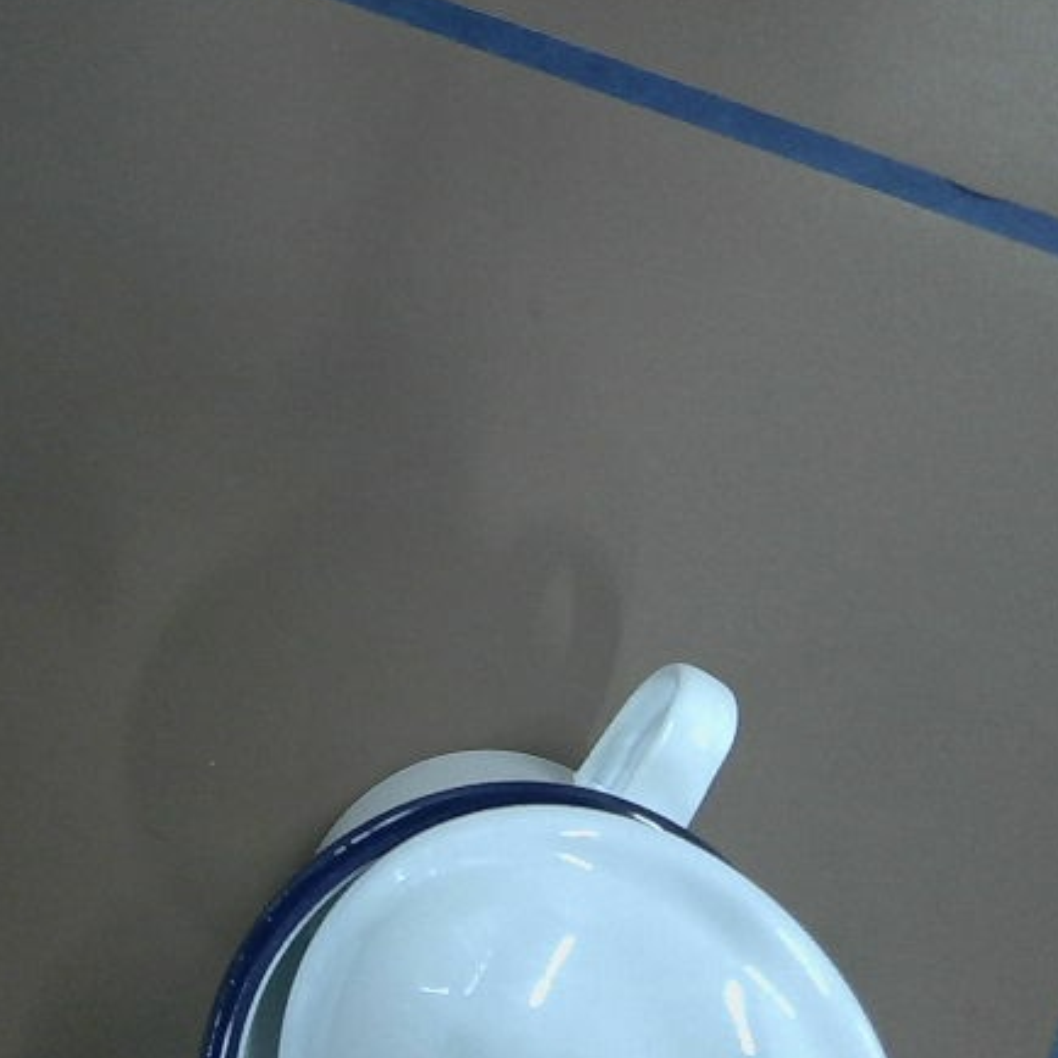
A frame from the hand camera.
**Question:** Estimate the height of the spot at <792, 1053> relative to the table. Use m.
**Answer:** 0.095

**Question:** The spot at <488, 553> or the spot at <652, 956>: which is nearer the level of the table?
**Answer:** spot at <488, 553>

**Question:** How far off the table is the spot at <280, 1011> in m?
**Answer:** 0.089

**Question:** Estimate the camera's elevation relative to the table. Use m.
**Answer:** 0.296

